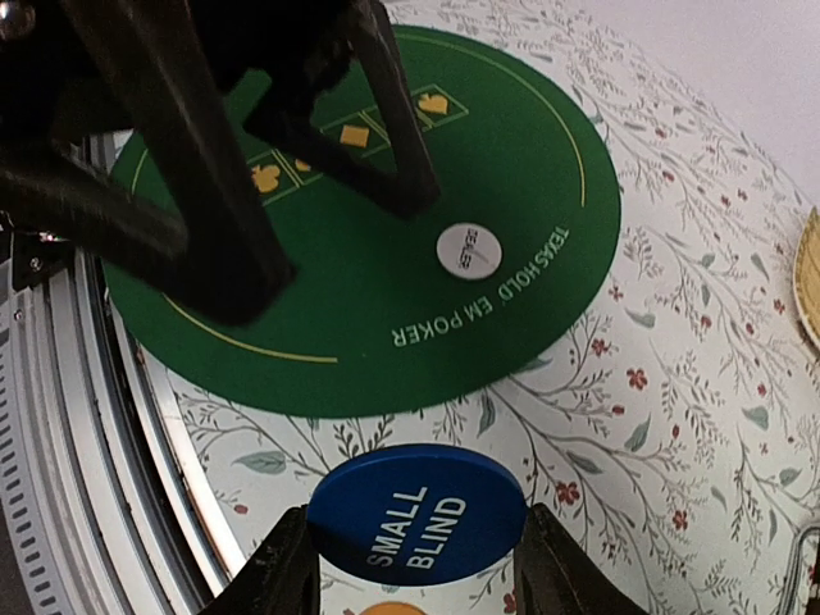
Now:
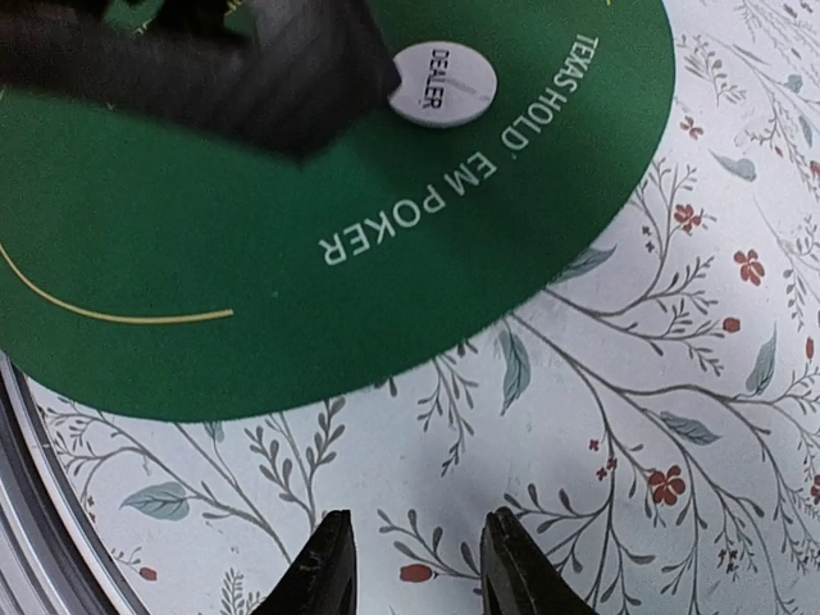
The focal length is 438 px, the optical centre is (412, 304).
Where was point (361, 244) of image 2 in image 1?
[415, 337]
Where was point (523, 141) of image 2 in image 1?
[510, 295]
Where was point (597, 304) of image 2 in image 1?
[536, 388]
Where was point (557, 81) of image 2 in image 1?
[537, 259]
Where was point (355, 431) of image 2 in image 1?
[398, 434]
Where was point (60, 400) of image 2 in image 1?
[196, 390]
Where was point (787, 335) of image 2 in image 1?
[658, 421]
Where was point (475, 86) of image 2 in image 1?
[489, 257]
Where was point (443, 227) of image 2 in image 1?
[459, 336]
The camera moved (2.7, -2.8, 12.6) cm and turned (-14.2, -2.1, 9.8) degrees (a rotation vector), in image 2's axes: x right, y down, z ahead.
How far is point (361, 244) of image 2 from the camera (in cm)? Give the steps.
Same point in image 1: (415, 337)
Lens distortion: small
Corrected for the turn = (415, 337) rotated by (14.2, 2.1, -9.8) degrees = (427, 226)
Parallax in x = 427 - 361 = 66 px
Pixels from centre = 427 - 412 = 15 px
Depth = (focal length * move right - pixels from centre * move ahead) / parallax = (438 * 2.7 - 15 * 12.6) / 66 = (1182.6 - 189) / 66 = 993.6 / 66 = 15.1 cm
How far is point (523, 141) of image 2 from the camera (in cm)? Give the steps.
Same point in image 1: (510, 295)
Lens distortion: too large to triangulate
Estimated depth ≈ 15.8 cm
